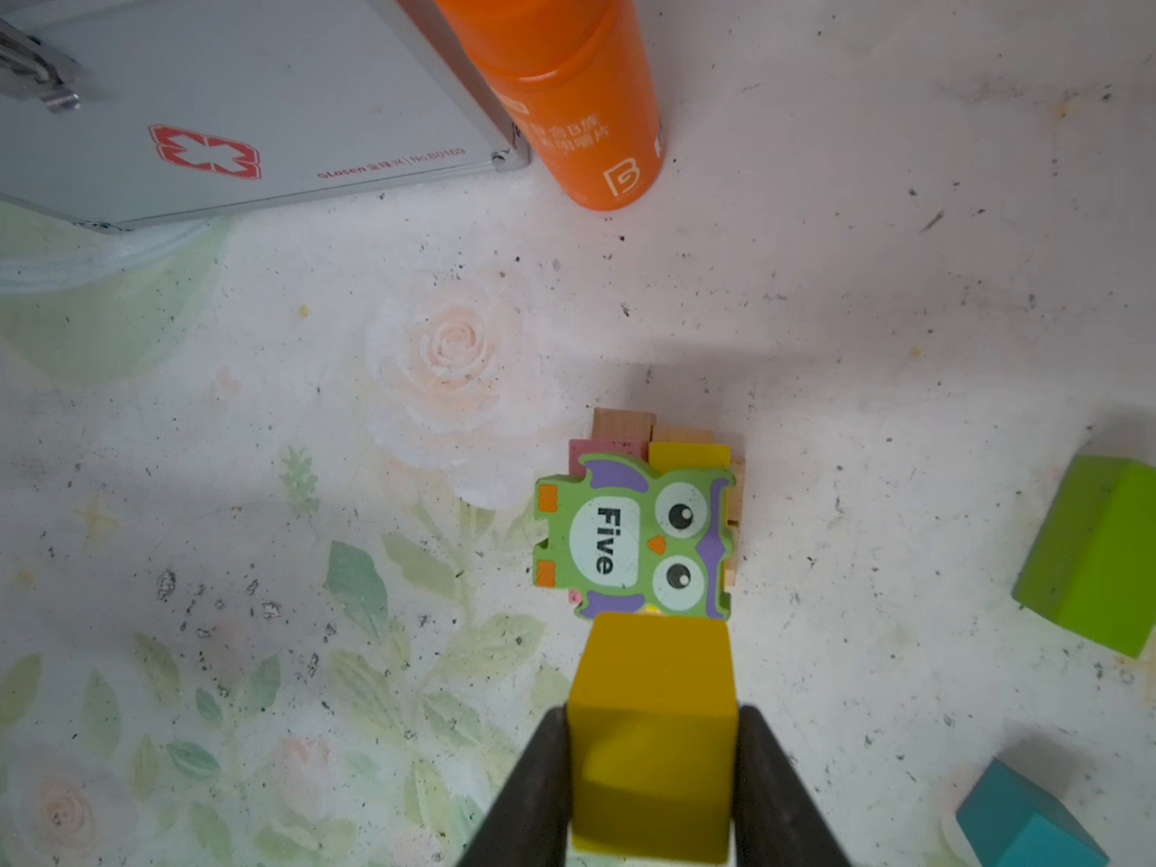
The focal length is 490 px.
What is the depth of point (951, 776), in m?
0.212
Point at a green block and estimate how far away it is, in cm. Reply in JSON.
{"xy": [1127, 516], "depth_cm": 17.1}
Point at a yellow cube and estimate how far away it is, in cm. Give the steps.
Pixel: (652, 706)
Endpoints: (569, 730), (735, 743)
Apparent size = sqrt((735 - 569)**2 + (743 - 730)**2) = 167 px
Physical size ~ 2.9 cm
Distance from the camera = focal length * physical size / apparent size = 490 * 2.9 / 167 = 8.5 cm
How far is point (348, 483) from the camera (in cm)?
25.6
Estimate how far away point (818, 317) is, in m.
0.213
